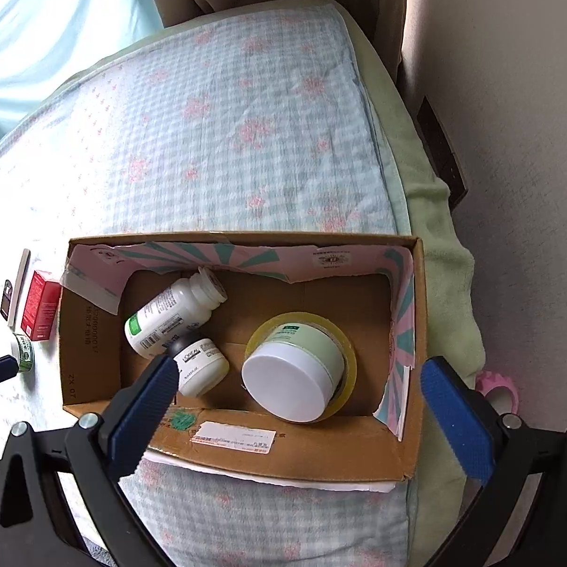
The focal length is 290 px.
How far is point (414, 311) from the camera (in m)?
0.172
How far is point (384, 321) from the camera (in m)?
0.255
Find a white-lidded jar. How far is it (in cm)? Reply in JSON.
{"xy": [183, 307], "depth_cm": 24.6}
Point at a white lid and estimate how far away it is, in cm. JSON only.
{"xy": [282, 377], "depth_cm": 19.5}
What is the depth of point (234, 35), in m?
0.364
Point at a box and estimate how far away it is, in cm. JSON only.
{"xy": [368, 442], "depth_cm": 19.4}
